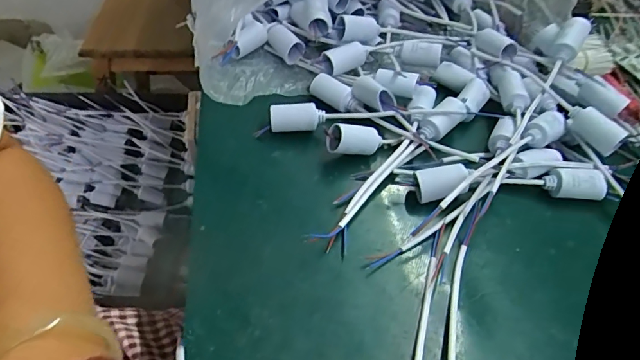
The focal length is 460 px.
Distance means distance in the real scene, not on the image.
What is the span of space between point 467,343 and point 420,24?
40.4 cm

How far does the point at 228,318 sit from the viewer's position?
1.064 ft

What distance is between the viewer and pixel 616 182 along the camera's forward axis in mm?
429

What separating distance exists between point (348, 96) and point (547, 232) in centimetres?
22.4

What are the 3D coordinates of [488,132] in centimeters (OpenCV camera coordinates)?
(17.2, -4.8, 47.2)

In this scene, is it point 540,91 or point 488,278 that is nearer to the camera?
point 488,278

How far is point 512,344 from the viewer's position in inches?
12.98

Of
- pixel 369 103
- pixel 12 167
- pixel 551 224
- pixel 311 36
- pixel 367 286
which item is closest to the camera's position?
pixel 12 167

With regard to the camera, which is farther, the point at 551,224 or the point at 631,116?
the point at 631,116

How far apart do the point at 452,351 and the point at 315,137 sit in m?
0.23

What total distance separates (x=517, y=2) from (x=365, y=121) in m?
0.30

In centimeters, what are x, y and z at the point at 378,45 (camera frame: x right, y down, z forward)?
(6.6, -15.3, 52.7)

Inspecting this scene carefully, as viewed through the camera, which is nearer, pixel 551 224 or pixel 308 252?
pixel 308 252

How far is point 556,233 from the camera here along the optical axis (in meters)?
0.40

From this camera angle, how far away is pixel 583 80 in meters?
0.47

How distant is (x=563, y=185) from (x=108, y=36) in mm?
1127

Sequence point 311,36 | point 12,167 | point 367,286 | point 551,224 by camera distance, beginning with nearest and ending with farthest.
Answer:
point 12,167
point 367,286
point 551,224
point 311,36

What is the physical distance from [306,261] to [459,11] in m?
0.42

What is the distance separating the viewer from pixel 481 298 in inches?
13.85

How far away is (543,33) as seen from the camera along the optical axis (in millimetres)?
516

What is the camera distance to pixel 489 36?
522 mm

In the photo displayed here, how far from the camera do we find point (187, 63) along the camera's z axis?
2.908 feet

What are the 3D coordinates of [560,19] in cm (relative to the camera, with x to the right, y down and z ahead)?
(27.2, -18.1, 52.3)
